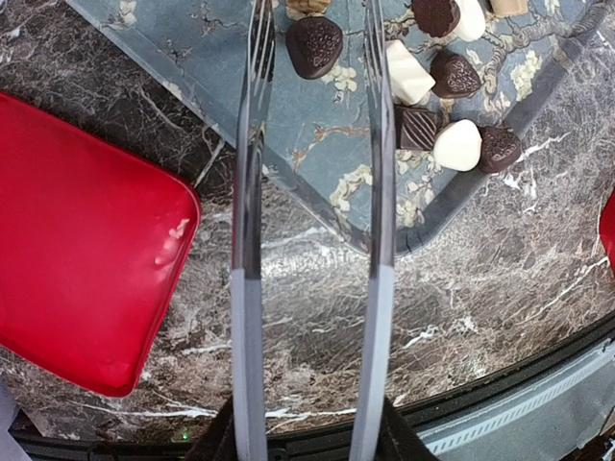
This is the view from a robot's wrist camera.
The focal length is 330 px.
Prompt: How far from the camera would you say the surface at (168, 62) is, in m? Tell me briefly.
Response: The distance between the lens and the surface at (168, 62) is 0.148 m.

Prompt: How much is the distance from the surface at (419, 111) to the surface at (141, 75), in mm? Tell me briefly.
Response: Going straight from the surface at (419, 111) to the surface at (141, 75) covers 155 mm.

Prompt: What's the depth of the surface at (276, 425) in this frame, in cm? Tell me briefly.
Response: In camera coordinates, the surface at (276, 425) has a depth of 25.2 cm.

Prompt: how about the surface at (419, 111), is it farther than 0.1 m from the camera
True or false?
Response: True.

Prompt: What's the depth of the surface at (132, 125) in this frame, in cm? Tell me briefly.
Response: The surface at (132, 125) lies at roughly 16.2 cm from the camera.

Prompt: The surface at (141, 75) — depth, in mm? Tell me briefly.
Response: Measured from the camera, the surface at (141, 75) is 154 mm away.

